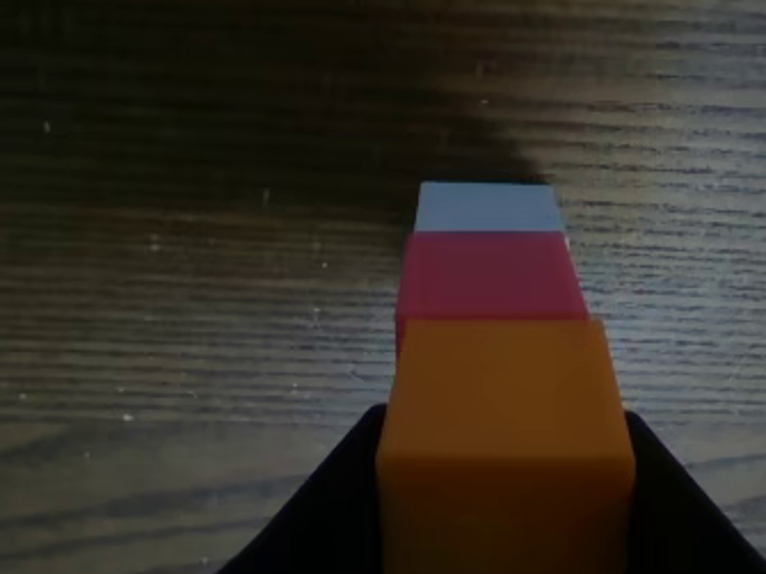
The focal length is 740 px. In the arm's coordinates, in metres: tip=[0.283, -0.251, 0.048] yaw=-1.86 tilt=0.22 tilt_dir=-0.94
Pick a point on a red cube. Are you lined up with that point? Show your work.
Red cube: pixel (490, 275)
Going straight down, the gripper lands at: (495, 454)
Error right in the image ≈ 0.000 m
Error up in the image ≈ 0.018 m
Image right, in the arm's axes = (cos(yaw), sin(yaw)) = (cos(-1.86), sin(-1.86)) = (-0.285, -0.958)
Image up, in the arm's axes = (-sin(yaw), cos(yaw)) = (0.958, -0.285)
Move = error right × image right + error up × image up = 0.000 × (-0.285, -0.958) + 0.018 × (0.958, -0.285) = (0.017, -0.005) m
New position = tip + move = (0.283, -0.251) + (0.017, -0.005) = (0.300, -0.256) m
Length of the move = √(0.017² + (-0.005)²) = 0.018 m
Lined up (within 0.02 m)? 0.018 < 0.02, so yes
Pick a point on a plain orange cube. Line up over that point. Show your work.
Plain orange cube: pixel (504, 408)
Going straight down, the gripper lands at: (495, 454)
Error right in the image ≈ 0.000 m
Error up in the image ≈ 0.015 m
Image right, in the arm's axes = (cos(yaw), sin(yaw)) = (cos(-1.86), sin(-1.86)) = (-0.285, -0.958)
Image up, in the arm's axes = (-sin(yaw), cos(yaw)) = (0.958, -0.285)
Move = error right × image right + error up × image up = 0.000 × (-0.285, -0.958) + 0.015 × (0.958, -0.285) = (0.014, -0.004) m
New position = tip + move = (0.283, -0.251) + (0.014, -0.004) = (0.297, -0.255) m
Length of the move = √(0.014² + (-0.004)²) = 0.015 m
Lined up already (within 0.02 m)? 0.015 < 0.02, so yes
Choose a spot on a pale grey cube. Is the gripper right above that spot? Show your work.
Pale grey cube: pixel (483, 209)
Going straight down, the gripper lands at: (495, 454)
Error right in the image ≈ 0.001 m
Error up in the image ≈ 0.018 m
Image right, in the arm's axes = (cos(yaw), sin(yaw)) = (cos(-1.86), sin(-1.86)) = (-0.285, -0.958)
Image up, in the arm's axes = (-sin(yaw), cos(yaw)) = (0.958, -0.285)
Move = error right × image right + error up × image up = 0.001 × (-0.285, -0.958) + 0.018 × (0.958, -0.285) = (0.017, -0.006) m
New position = tip + move = (0.283, -0.251) + (0.017, -0.006) = (0.300, -0.257) m
Length of the move = √(0.017² + (-0.006)²) = 0.018 m
Lined up (within 0.02 m)? 0.018 < 0.02, so yes
